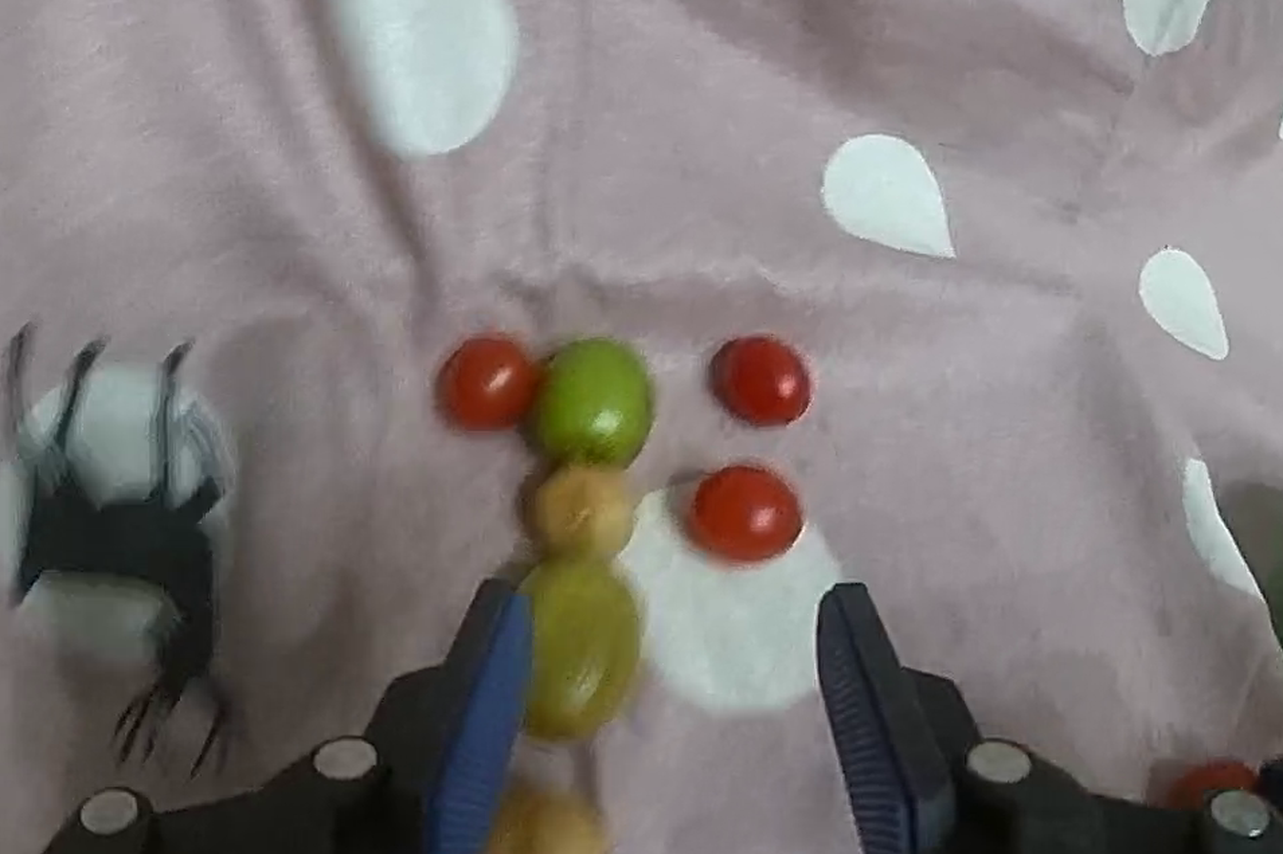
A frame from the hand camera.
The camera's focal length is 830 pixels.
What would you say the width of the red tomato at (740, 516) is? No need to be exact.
3 centimeters.

